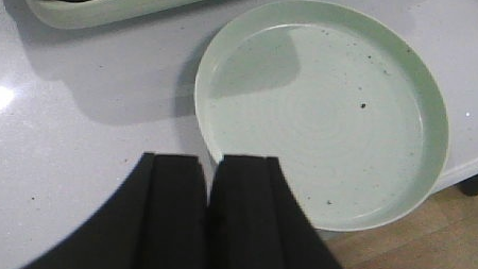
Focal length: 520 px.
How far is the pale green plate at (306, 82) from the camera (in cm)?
36.1
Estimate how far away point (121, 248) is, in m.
0.08
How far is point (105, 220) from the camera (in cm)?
8.7
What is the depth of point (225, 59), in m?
0.40
